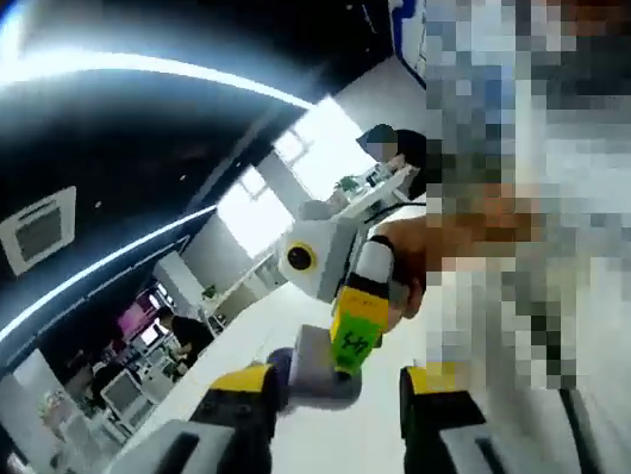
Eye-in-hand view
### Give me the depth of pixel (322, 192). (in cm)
479.3

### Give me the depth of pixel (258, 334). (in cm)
75.1

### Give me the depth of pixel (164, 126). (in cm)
222.5

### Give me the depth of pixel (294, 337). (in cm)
54.2

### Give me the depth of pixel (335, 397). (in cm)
9.6

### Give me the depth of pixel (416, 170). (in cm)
226.5

